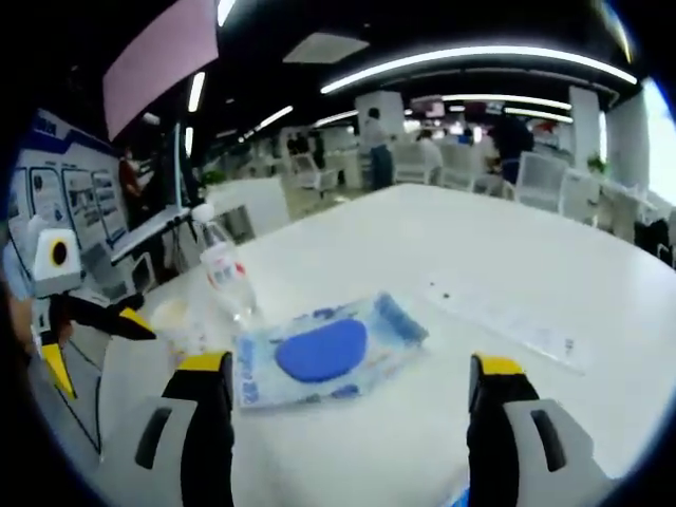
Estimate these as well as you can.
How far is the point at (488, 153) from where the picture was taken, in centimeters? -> About 193.6 centimeters.
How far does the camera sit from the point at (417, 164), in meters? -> About 2.548 meters.
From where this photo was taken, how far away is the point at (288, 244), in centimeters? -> About 53.1 centimeters.
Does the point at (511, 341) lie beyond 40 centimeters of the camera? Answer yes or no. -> No.
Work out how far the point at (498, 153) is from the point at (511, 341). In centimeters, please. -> About 257.9 centimeters.
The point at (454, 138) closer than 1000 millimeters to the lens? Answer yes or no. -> No.
